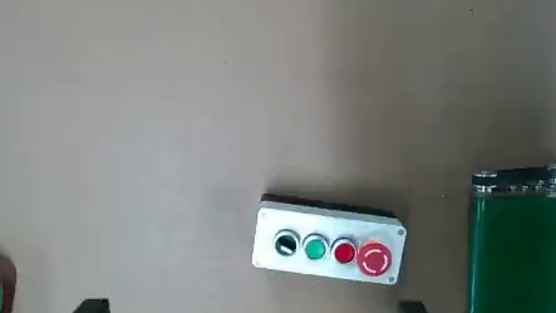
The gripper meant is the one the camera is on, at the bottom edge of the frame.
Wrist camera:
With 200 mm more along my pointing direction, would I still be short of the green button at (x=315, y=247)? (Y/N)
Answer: Y.
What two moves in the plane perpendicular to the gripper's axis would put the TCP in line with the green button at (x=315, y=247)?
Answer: In the gripper's frame, pointing the fingers straight at the green button at (x=315, y=247) calls for a shift of 38 mm to the right and 107 mm down.
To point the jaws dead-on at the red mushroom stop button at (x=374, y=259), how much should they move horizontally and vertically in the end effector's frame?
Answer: Shift 103 mm to the right and 118 mm down.
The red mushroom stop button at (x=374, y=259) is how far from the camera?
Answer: 540 mm from the camera.
